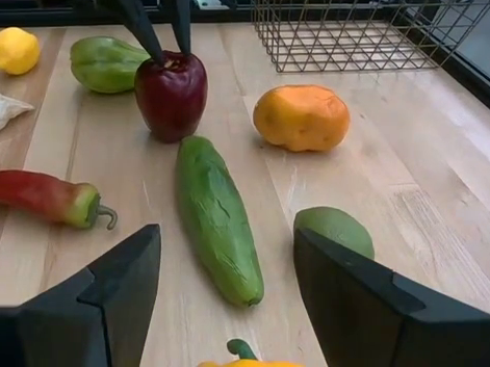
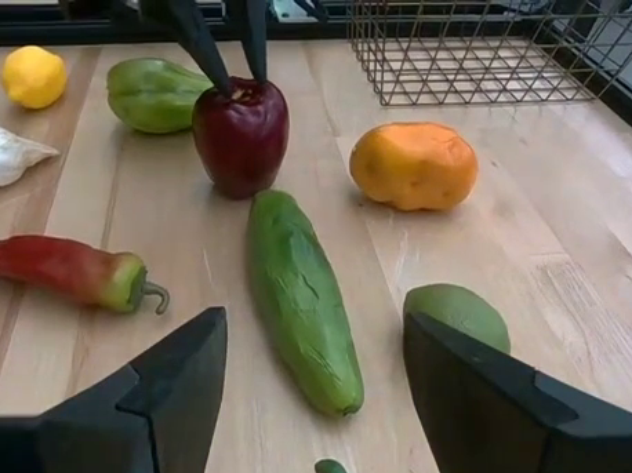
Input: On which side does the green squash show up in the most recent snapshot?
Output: left
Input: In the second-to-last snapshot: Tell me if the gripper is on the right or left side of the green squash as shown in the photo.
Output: right
